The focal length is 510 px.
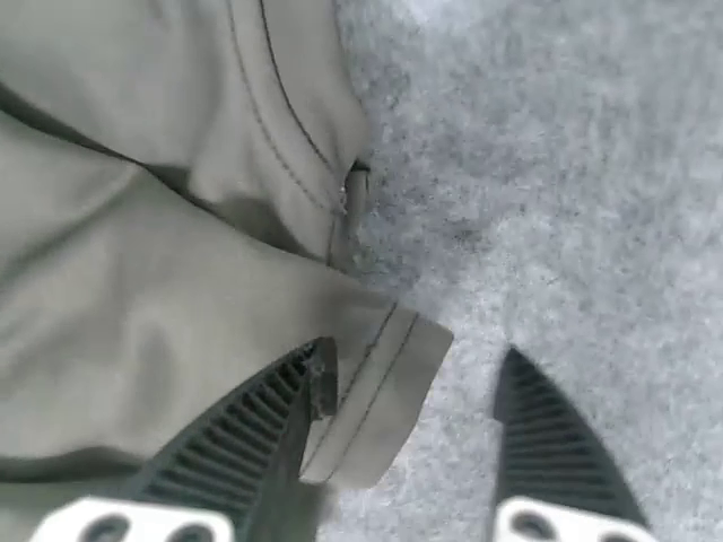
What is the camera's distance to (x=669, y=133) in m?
0.151

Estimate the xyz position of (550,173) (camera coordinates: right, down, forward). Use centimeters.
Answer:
(5.4, -3.0, 15.6)

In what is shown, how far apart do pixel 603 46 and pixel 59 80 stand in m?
0.151

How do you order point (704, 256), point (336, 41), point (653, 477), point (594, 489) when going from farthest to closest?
1. point (653, 477)
2. point (704, 256)
3. point (336, 41)
4. point (594, 489)

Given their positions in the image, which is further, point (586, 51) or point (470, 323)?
point (470, 323)

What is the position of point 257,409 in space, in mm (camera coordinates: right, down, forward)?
(-23, 28, 103)

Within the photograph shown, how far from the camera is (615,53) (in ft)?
0.475

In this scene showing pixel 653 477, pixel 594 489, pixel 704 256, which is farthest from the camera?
pixel 653 477

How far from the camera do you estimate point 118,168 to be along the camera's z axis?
0.466 ft

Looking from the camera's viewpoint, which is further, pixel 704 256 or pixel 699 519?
pixel 699 519

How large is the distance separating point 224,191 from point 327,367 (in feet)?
0.199

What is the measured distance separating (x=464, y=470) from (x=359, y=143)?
0.125m

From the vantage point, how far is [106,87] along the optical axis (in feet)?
0.456

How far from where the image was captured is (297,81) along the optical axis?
0.451 feet

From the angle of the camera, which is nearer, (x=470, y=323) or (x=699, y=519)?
(x=470, y=323)

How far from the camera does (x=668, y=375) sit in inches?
6.96

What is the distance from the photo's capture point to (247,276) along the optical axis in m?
0.149

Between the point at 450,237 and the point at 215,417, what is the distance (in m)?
0.093

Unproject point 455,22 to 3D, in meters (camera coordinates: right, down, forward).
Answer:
(0.023, -0.070, 0.143)

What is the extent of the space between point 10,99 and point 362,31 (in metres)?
0.099

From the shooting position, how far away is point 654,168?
155 mm

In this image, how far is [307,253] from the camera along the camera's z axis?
0.151 metres

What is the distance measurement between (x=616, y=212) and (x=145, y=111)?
14.2 cm
